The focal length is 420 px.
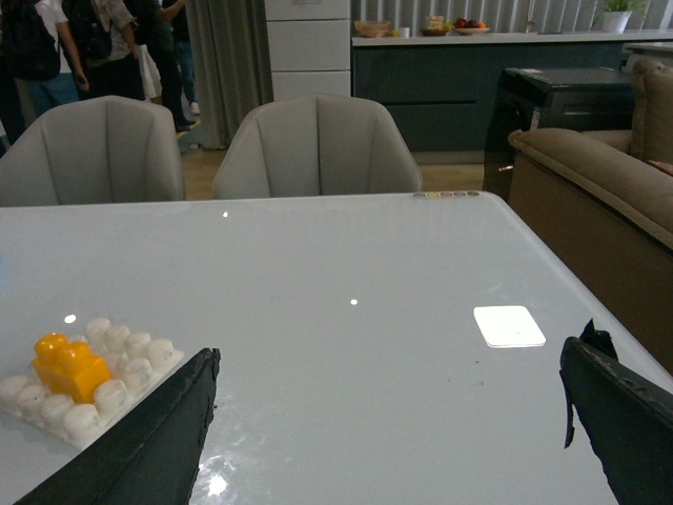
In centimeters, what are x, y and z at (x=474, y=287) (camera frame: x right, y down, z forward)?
(19.2, 4.2, 58.4)

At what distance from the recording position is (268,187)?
99.3 cm

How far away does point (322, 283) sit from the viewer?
0.60 metres

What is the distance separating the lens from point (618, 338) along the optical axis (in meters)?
0.48

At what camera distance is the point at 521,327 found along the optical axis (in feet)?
1.66

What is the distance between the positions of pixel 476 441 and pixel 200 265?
1.518 feet

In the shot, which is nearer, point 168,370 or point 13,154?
point 168,370

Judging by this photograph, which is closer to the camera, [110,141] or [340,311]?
[340,311]

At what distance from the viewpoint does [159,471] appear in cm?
7.4

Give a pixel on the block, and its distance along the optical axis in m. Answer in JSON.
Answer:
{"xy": [70, 366], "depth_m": 0.381}

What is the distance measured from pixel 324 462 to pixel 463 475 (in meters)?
0.12

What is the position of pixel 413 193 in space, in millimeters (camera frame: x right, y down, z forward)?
(170, -143, 931)

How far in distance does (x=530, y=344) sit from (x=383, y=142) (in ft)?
2.00

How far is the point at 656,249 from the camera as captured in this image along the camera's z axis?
95.4cm

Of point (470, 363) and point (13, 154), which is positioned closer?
point (470, 363)

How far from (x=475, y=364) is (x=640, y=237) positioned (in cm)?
80.9

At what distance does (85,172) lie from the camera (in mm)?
1026

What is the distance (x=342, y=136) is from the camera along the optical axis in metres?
0.98
